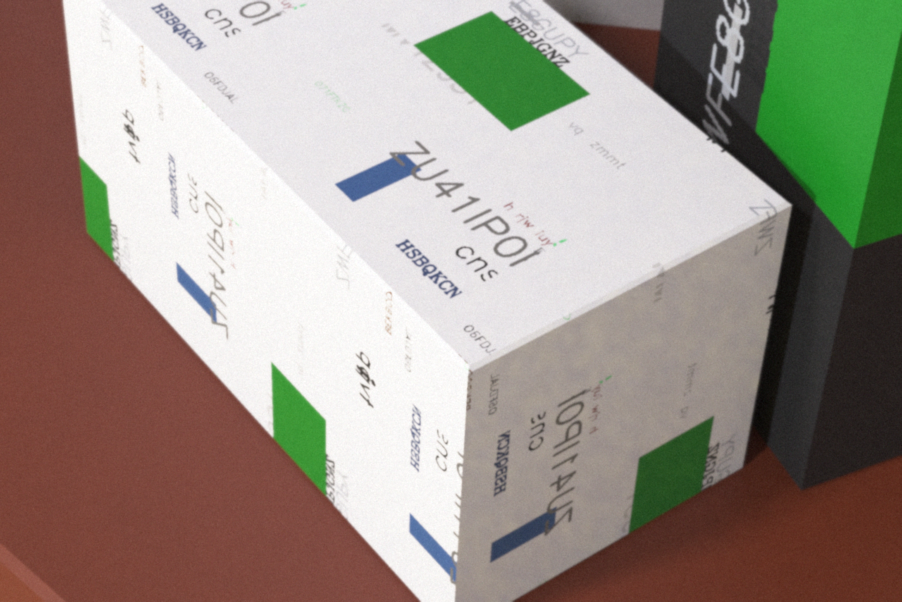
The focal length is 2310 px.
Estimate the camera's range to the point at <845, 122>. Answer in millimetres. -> 414 mm
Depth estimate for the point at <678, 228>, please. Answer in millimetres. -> 418 mm
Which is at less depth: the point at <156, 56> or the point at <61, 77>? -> the point at <156, 56>
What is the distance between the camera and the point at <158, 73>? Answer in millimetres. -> 448 mm
